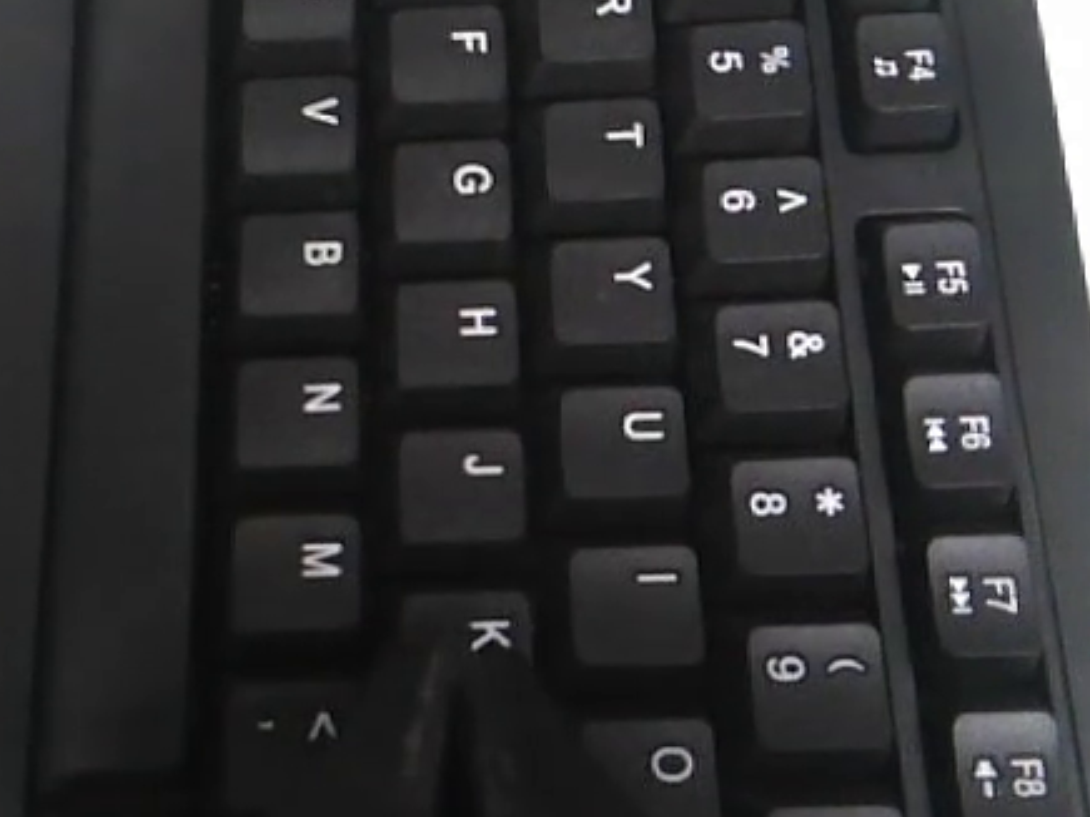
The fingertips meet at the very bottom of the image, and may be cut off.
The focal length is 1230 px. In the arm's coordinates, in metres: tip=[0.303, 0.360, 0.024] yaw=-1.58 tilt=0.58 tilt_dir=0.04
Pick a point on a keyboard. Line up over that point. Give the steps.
Keyboard: pixel (572, 286)
Where the gripper would land: (454, 799)
Gap right in the picture ≈ 0.013 m
Gap up in the picture ≈ 0.060 m
Picture right, in the arm's axes = (cos(yaw), sin(yaw)) = (cos(-1.58), sin(-1.58)) = (-0.009, -1.000)
Picture up, in the arm's axes = (-sin(yaw), cos(yaw)) = (1.000, -0.009)
Move = gap right · picture right + gap up · picture up = 0.013 · (-0.009, -1.000) + 0.060 · (1.000, -0.009) = (0.060, -0.014) m
Goal = tip + move = (0.303, 0.360) + (0.060, -0.014) = (0.363, 0.346) m
Length of the move = √(0.060² + (-0.014)²) = 0.062 m
Lined up to begin with (within 0.02 m)? 0.062 ≥ 0.02, so no
